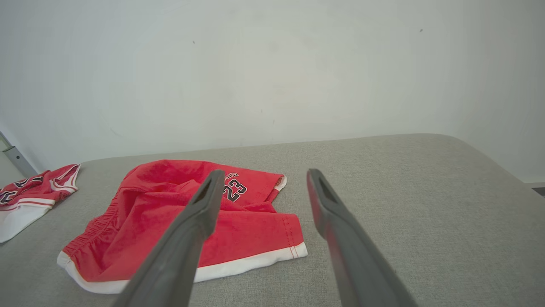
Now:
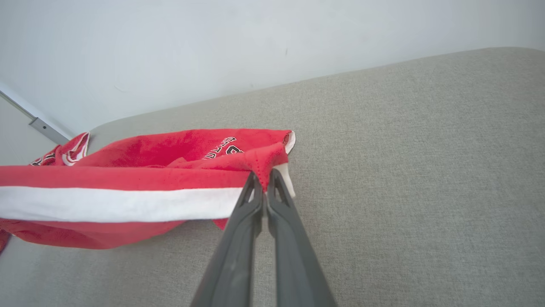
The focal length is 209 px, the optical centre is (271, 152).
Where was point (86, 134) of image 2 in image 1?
[76, 166]
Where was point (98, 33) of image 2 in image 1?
[116, 84]
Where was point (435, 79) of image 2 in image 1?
[384, 148]
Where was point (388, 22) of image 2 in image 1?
[351, 110]
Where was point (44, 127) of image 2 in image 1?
[17, 157]
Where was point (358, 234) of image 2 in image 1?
hidden
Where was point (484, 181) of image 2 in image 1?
[420, 212]
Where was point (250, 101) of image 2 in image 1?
[245, 152]
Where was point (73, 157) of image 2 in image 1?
[60, 183]
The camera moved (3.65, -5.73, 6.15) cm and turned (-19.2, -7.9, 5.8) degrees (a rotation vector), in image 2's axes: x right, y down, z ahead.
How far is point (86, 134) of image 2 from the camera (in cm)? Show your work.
Same point in image 1: (76, 166)
Lens distortion: too large to triangulate
Depth by eye ≈ 51.2 cm
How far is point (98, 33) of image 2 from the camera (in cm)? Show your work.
Same point in image 1: (116, 84)
Lens distortion: too large to triangulate
Depth by eye ≈ 53.1 cm
